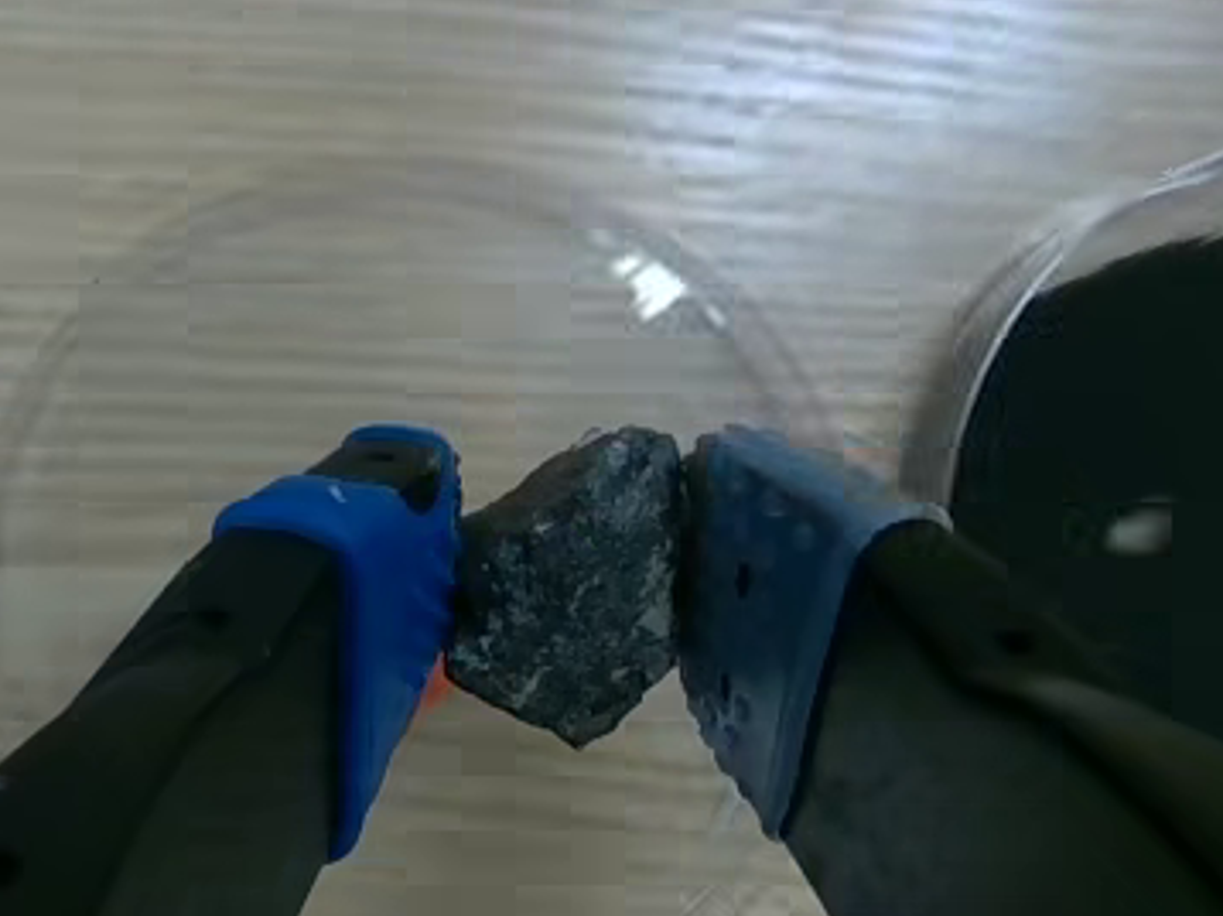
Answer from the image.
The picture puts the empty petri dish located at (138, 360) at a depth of 152 millimetres.
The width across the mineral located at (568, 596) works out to 22 millimetres.
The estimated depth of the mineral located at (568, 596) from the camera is 139 millimetres.
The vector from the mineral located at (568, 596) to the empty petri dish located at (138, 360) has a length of 55 millimetres.
